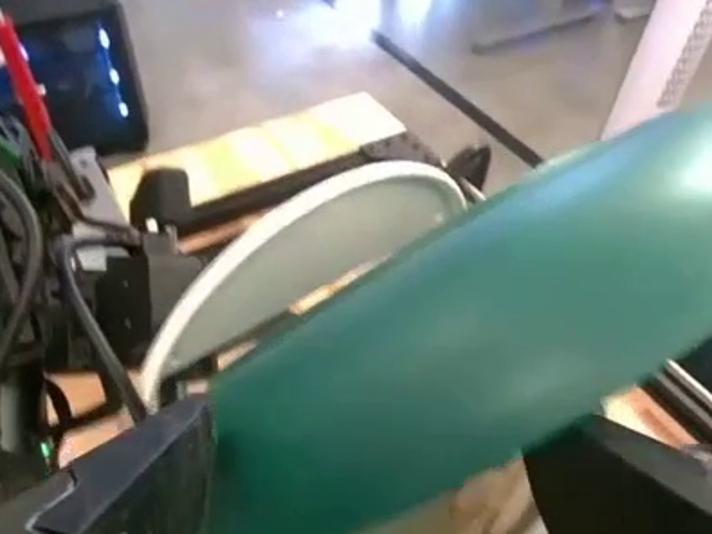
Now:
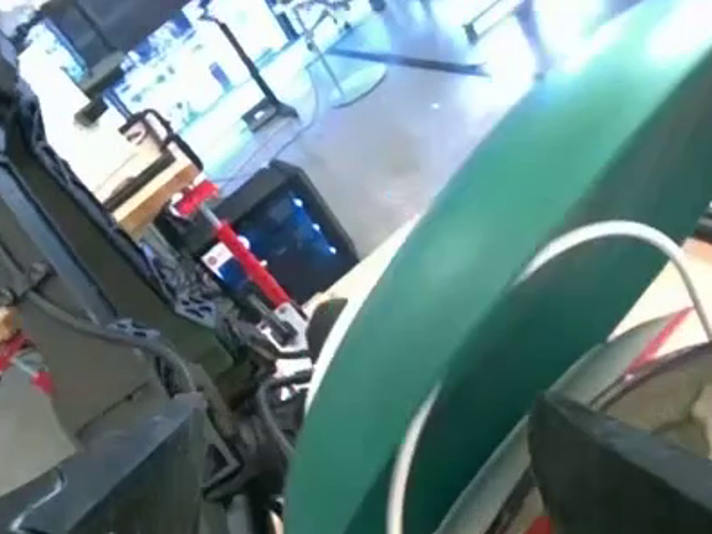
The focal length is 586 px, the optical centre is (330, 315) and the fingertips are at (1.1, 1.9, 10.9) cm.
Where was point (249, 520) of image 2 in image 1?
[21, 401]
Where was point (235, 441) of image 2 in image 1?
[38, 310]
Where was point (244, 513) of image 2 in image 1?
[17, 391]
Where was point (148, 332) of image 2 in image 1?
out of view
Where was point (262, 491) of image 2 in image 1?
[40, 366]
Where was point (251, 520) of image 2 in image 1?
[23, 401]
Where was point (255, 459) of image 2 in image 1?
[50, 331]
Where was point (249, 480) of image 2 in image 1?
[38, 356]
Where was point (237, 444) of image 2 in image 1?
[38, 314]
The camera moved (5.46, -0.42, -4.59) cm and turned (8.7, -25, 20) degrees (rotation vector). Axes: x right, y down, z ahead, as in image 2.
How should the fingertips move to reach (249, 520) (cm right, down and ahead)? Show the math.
In image 1: (21, 401)
Lens distortion: small
With the camera's turn undone = (21, 401) rotated by (-8.7, 25, -20) degrees = (349, 533)
Parallax in x = 349 − 249 = 100 px
Pixels from centre = 349 − 330 = 19 px
Depth = (focal length × move right − pixels from centre × move ahead) / parallax = (586 × 5.46 − 19 × (-4.59)) / 100 = (3199.56 − (-87.21)) / 100 = 3286.77 / 100 = 32.9 cm
Right of the camera = (x − centre x) × depth / focal length = (249 − 330) × 32.9 / 586 = -4.5 cm
Down from the camera = (y − centre y) × depth / focal length = (520 − 315) × 32.9 / 586 = 11.5 cm
From the fingertips = (right, down, depth) − fingertips = (-4.5, 11.5, 32.9) − (1.1, 1.9, 10.9) = (-5.6, 9.6, 22.0) cm
Is that point where the fingertips would close? no
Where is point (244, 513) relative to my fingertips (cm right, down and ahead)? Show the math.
In image 1: (17, 391)
Lens distortion: small
With the camera's turn undone = (17, 391) rotated by (-8.7, 25, -20) degrees = (343, 524)
Parallax in x = 343 − 244 = 99 px
Pixels from centre = 343 − 330 = 13 px
Depth = (focal length × move right − pixels from centre × move ahead) / parallax = (586 × 5.46 − 13 × (-4.59)) / 99 = (3199.56 − (-59.67)) / 99 = 3259.23 / 99 = 32.9 cm
Right of the camera = (x − centre x) × depth / focal length = (244 − 330) × 32.9 / 586 = -4.8 cm
Down from the camera = (y − centre y) × depth / focal length = (513 − 315) × 32.9 / 586 = 11.1 cm
From the fingertips = (right, down, depth) − fingertips = (-4.8, 11.1, 32.9) − (1.1, 1.9, 10.9) = (-5.9, 9.2, 22.0) cm
Is that point where the fingertips would close? no
